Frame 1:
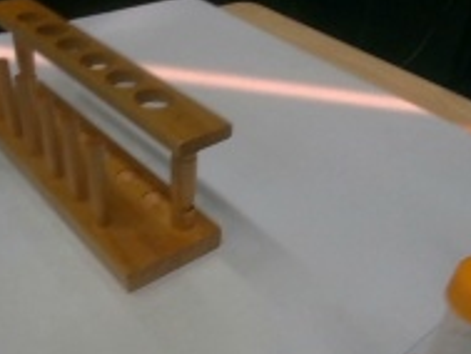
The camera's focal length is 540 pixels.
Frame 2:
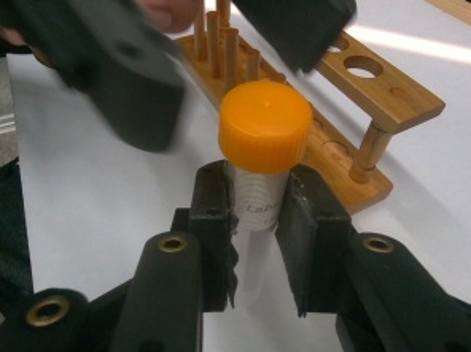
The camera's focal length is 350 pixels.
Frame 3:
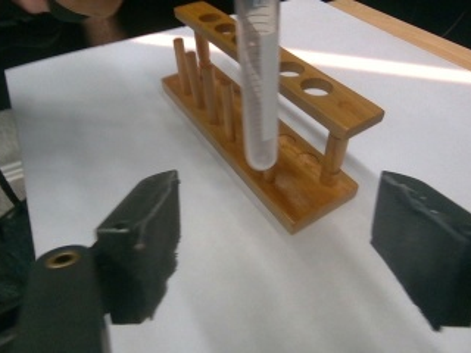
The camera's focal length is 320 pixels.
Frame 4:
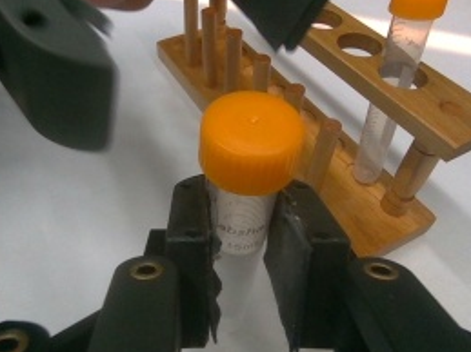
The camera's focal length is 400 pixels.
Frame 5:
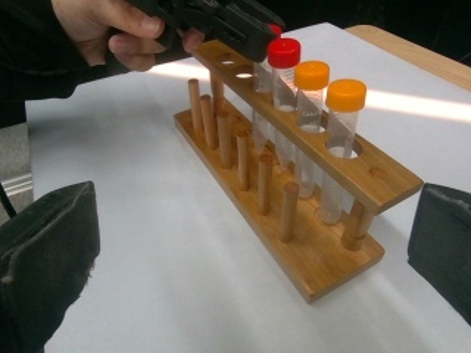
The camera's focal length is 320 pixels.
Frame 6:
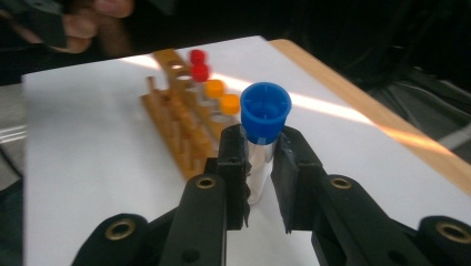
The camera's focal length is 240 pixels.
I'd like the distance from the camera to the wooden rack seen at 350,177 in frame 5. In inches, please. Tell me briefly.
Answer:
7.3 inches, roughly.
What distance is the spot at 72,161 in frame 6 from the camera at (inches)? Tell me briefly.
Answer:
12.2 inches from the camera.
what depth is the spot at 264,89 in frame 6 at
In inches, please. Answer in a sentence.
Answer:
It's roughly 2.7 inches from the lens.
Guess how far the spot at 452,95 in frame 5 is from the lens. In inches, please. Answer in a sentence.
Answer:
It's about 15.6 inches away.
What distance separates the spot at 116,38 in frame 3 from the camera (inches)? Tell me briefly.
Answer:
Roughly 45.8 inches from the viewpoint.
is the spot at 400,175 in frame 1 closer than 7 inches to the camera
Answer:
no
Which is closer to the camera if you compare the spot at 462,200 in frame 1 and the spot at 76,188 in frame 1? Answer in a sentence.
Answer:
The spot at 76,188 in frame 1 is closest.
